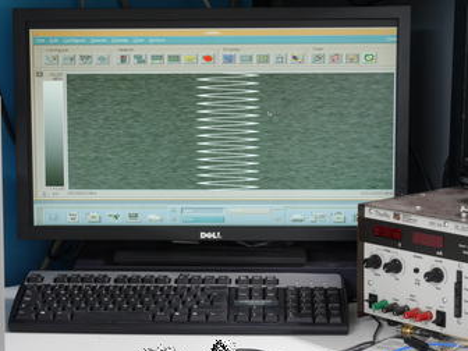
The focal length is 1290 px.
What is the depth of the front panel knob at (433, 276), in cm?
166.8
